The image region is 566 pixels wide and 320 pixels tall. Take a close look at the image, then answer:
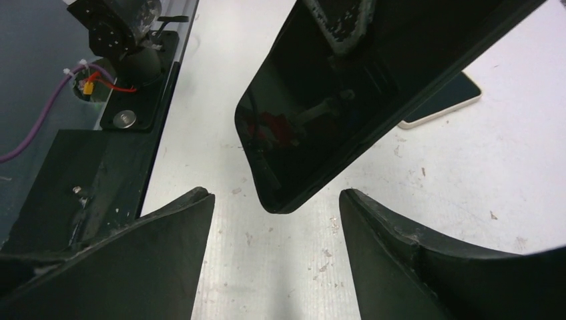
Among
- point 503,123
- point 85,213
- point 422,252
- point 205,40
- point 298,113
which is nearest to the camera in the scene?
point 422,252

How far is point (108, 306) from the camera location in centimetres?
6.2

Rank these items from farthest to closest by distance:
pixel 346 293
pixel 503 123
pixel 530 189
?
pixel 503 123, pixel 530 189, pixel 346 293

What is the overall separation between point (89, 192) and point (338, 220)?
0.295m

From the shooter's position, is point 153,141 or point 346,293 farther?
point 153,141

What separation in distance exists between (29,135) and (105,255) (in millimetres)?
425

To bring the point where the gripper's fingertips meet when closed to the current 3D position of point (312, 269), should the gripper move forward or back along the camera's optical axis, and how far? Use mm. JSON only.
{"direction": "forward", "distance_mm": 160}

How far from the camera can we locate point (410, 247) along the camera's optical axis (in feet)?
0.248

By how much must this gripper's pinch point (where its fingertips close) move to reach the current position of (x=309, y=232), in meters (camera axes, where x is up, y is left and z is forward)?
(-0.064, -0.035, 0.180)

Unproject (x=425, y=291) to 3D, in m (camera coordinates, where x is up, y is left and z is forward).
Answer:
(-0.030, -0.033, 0.066)

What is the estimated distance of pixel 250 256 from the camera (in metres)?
0.314

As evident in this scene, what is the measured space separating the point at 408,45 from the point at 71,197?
15.22 inches

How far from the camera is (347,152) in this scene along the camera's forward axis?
10.9 cm

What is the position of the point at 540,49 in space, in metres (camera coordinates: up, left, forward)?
(0.191, -0.450, 0.496)

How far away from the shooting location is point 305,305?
0.959 feet

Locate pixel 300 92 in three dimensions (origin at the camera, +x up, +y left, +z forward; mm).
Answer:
(30, -8, 128)

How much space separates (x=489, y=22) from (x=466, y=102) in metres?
0.411

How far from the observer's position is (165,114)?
1.346ft

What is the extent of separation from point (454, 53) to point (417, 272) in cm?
6.0

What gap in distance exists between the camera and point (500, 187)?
363mm

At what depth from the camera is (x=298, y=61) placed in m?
0.130

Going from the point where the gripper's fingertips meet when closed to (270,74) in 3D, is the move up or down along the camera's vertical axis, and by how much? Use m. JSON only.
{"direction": "up", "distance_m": 0.061}

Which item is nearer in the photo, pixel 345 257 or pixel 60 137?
pixel 345 257

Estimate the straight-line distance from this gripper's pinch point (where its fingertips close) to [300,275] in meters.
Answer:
0.190

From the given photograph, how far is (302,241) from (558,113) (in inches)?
17.08

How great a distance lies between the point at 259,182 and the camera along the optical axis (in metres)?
0.152
